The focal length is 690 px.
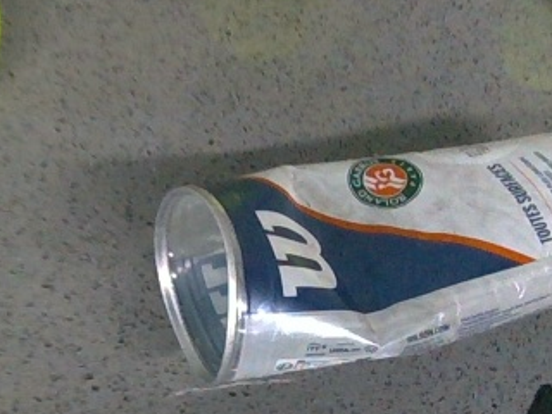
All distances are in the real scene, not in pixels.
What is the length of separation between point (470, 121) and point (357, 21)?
7.8cm

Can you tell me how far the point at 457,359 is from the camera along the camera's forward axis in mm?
329

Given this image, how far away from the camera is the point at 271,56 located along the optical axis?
0.344 metres

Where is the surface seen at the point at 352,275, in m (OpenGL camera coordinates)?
(0.026, -0.024, -0.248)

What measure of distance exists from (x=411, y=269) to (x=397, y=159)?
5.6 centimetres

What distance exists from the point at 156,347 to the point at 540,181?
0.169m

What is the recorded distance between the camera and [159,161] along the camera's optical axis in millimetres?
301

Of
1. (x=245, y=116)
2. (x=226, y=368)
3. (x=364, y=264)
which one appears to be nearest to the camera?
(x=226, y=368)

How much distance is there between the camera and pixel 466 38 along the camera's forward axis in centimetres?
39.6

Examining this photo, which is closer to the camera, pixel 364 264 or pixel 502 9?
pixel 364 264

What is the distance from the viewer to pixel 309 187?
27.0 centimetres

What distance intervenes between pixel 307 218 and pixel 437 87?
155mm

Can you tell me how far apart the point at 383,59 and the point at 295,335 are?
0.618ft

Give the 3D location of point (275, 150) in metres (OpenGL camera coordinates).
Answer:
(-0.001, 0.025, -0.326)

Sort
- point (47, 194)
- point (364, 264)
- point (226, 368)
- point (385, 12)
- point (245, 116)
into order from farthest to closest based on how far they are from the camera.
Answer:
point (385, 12) > point (245, 116) > point (47, 194) > point (364, 264) > point (226, 368)

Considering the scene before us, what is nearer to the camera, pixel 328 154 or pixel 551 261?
pixel 551 261

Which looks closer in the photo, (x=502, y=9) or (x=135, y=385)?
(x=135, y=385)

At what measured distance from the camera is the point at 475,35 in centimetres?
39.9

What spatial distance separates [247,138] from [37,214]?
0.339ft

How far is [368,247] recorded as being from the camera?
0.844ft

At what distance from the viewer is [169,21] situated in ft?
1.078

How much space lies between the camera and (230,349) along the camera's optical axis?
225mm

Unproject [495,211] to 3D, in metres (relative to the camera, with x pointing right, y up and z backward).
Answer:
(0.084, -0.002, -0.282)
